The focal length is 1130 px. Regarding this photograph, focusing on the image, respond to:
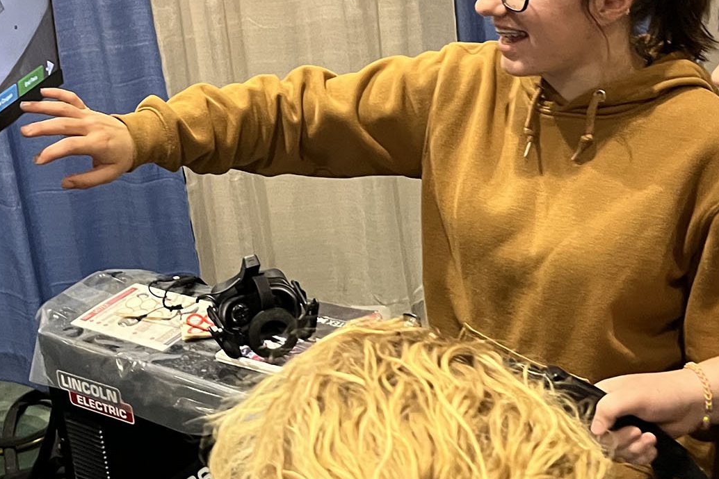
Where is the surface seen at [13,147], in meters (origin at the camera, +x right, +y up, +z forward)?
(-0.82, 0.22, 2.68)

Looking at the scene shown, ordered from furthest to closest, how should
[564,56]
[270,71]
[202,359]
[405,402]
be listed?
[270,71], [202,359], [564,56], [405,402]

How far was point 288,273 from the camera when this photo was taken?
296cm

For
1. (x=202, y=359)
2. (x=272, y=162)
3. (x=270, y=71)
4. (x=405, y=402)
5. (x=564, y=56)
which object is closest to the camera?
(x=405, y=402)

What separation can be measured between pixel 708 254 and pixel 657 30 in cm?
30

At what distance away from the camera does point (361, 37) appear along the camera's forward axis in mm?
2725

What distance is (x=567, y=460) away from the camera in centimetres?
64

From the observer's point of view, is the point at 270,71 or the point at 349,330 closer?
the point at 349,330

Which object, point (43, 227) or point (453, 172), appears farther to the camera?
point (43, 227)

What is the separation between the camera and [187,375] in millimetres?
1945

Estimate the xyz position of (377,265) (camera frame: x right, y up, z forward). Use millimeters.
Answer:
(46, -67, 2921)

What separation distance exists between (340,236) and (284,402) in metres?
2.25

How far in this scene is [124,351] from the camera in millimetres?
2034

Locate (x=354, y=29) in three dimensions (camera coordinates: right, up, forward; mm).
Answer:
(-11, 508, 2718)

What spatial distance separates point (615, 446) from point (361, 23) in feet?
5.94

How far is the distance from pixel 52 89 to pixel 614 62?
2.43ft

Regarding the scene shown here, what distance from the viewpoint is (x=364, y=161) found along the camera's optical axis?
5.09 ft

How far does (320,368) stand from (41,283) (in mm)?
2308

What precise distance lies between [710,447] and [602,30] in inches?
19.7

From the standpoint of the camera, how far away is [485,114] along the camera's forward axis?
140 cm

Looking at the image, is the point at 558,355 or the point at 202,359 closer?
the point at 558,355

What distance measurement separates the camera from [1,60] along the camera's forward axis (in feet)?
5.07

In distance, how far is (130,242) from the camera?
2833 millimetres
